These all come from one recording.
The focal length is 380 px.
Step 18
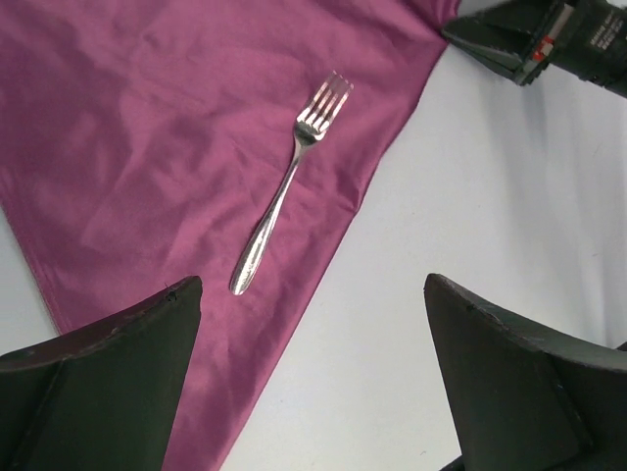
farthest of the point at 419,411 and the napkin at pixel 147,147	The point at 419,411
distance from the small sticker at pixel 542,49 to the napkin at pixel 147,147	32.9cm
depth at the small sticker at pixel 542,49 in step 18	32.0cm
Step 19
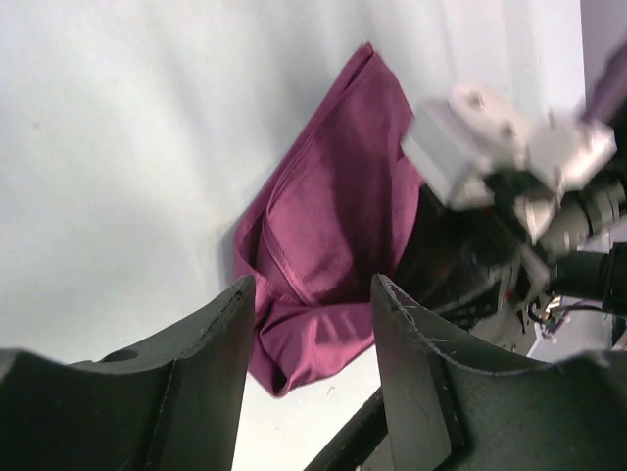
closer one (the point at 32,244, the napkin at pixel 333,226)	The point at 32,244
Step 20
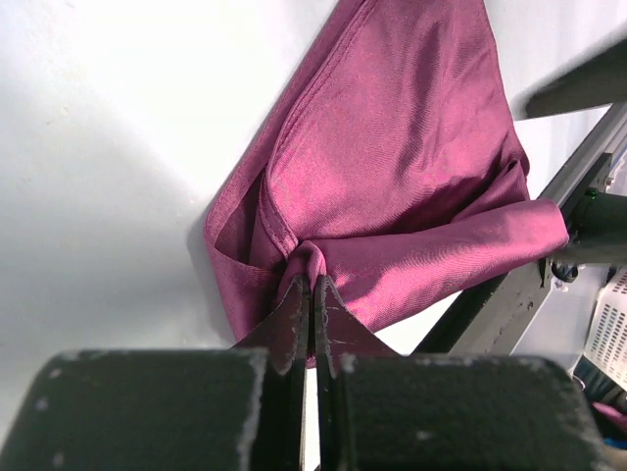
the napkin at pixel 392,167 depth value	18.2cm
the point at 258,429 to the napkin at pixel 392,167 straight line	15.9cm
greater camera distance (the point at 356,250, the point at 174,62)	The point at 356,250
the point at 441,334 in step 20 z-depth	29.0cm
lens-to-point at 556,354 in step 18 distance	7.2cm
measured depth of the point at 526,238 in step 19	17.8cm
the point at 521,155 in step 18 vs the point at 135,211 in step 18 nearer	The point at 135,211 in step 18
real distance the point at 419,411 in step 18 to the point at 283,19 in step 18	40.1cm
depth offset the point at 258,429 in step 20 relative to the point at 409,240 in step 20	-15.1cm
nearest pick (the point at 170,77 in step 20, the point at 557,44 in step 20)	The point at 170,77 in step 20
